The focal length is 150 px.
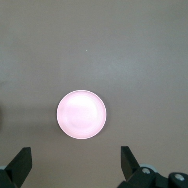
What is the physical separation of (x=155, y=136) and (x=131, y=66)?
0.307 m

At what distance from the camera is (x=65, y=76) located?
611mm

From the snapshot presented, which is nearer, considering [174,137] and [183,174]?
[183,174]

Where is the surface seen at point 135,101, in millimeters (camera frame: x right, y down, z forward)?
(168, 33, 628)

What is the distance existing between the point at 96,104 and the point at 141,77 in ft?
0.697

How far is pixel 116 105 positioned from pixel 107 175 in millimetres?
301

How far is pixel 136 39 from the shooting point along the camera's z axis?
2.012ft

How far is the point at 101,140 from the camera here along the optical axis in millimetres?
633

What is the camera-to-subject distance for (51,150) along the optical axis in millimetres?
628

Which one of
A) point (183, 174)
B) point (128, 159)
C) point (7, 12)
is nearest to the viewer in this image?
point (183, 174)

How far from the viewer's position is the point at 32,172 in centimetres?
63.1

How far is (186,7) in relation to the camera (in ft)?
2.010

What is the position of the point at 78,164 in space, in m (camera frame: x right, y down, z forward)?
(-0.066, 0.296, 0.636)

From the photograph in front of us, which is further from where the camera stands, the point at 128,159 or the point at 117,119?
the point at 117,119

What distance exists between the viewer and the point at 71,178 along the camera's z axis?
63.9cm

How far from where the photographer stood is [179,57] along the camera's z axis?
0.623 m

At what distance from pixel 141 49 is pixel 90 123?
1.196 feet

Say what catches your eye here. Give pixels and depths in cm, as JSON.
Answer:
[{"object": "pink plate", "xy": [82, 114], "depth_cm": 61.5}]
